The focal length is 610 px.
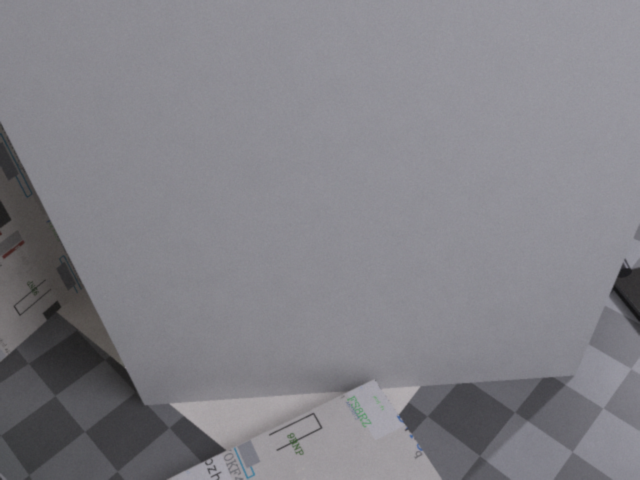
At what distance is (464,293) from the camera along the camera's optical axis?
0.38 metres

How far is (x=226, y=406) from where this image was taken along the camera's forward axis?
44.7 cm

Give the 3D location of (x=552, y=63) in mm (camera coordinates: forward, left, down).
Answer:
(268, -102, -78)

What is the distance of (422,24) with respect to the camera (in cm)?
25.3

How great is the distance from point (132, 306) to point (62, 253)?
0.552 ft

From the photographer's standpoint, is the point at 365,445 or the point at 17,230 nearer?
the point at 365,445

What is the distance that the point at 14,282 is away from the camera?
47.3 cm

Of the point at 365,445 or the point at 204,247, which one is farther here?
the point at 365,445

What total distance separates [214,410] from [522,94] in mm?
306

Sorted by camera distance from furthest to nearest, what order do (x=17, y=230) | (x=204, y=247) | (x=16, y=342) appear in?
1. (x=16, y=342)
2. (x=17, y=230)
3. (x=204, y=247)

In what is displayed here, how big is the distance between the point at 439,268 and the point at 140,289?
0.18 meters

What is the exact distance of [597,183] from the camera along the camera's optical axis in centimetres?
31.8

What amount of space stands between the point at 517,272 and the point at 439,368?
0.10 m

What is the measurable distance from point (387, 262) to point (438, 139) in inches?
3.45

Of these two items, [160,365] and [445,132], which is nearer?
[445,132]

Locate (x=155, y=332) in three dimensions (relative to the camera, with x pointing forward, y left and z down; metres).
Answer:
(0.391, 0.106, 0.059)

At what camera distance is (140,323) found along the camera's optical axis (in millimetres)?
384

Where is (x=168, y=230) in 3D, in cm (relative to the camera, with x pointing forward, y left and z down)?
(32.9, 8.2, -0.5)

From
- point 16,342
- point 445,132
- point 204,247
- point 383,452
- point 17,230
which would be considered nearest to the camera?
point 445,132

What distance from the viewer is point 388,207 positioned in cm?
32.4

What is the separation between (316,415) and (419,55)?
25.4cm

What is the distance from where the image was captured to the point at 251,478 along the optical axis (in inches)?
15.19

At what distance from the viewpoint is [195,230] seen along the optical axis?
0.33m
